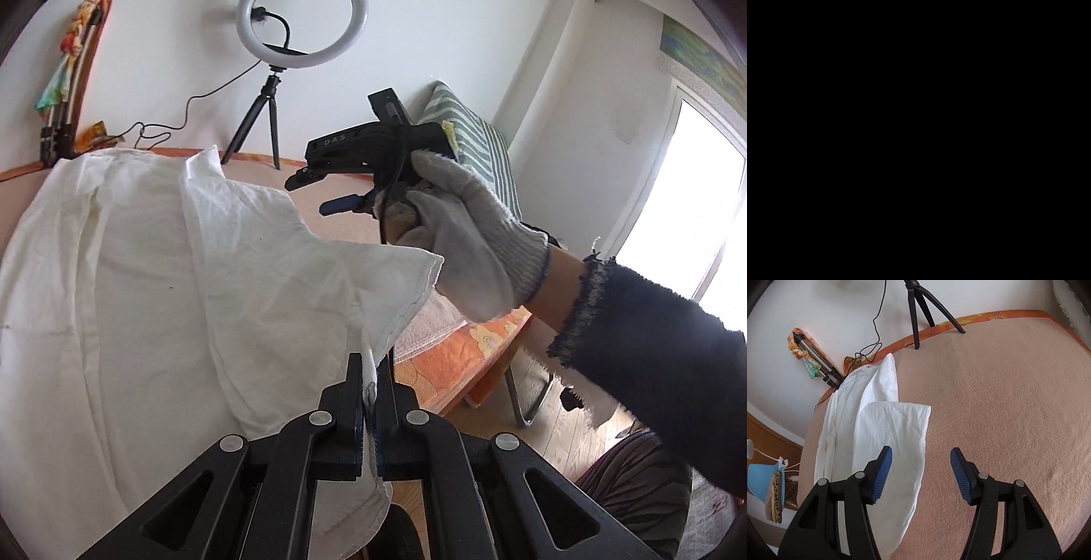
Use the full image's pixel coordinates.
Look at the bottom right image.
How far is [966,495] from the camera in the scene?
7.1cm

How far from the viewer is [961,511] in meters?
0.12

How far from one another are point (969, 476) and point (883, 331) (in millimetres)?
455

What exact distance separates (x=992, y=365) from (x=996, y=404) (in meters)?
0.08

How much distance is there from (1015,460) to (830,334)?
589 mm

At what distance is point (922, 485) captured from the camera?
0.15 metres

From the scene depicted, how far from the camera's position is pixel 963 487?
0.253 ft

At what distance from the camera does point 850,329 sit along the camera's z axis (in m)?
0.33

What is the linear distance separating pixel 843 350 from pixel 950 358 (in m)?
0.41

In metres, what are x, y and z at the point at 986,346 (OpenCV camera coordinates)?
(0.129, -0.139, 0.204)

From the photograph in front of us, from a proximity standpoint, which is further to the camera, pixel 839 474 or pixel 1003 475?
pixel 839 474

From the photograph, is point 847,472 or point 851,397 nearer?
point 847,472

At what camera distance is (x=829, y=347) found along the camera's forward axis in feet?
1.21

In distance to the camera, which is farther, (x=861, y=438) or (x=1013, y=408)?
(x=861, y=438)

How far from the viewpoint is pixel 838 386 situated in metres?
0.45

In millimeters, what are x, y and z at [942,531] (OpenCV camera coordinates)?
(26, 129, 110)

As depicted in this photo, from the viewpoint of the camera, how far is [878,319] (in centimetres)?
31.8
